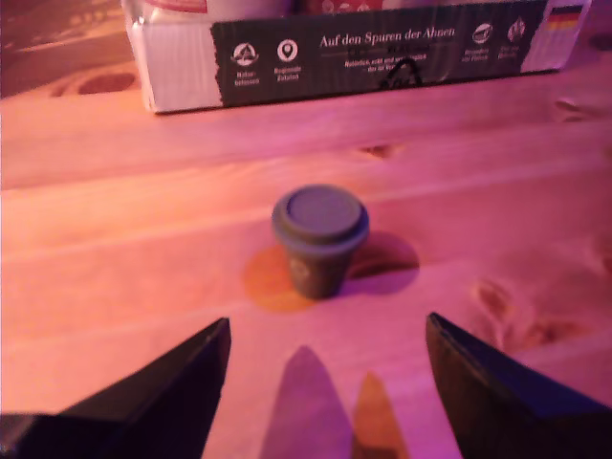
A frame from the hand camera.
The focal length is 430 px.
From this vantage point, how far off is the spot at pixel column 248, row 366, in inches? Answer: 6.3 in
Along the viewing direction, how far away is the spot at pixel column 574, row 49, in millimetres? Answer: 370 mm
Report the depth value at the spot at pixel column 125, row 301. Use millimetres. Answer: 180 mm
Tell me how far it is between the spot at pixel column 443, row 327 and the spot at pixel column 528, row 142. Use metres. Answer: 0.199 m
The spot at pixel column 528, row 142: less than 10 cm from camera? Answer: No
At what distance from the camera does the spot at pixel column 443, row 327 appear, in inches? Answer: 4.6 in
